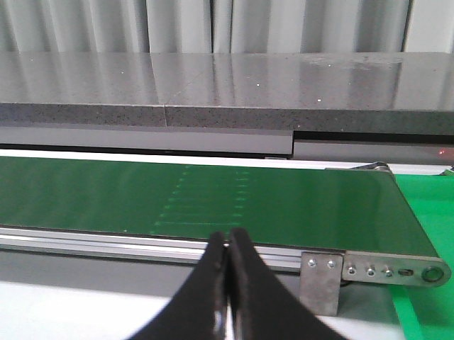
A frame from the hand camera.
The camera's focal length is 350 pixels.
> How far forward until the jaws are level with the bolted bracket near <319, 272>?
5.9 inches
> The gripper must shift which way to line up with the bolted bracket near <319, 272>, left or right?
right
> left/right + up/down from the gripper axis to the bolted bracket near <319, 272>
3.0 inches right, then 4.9 inches down
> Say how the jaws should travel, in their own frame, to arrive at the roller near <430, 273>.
6.4 inches right, then 4.4 inches down, then 5.4 inches forward
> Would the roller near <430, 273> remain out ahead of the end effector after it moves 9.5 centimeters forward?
yep
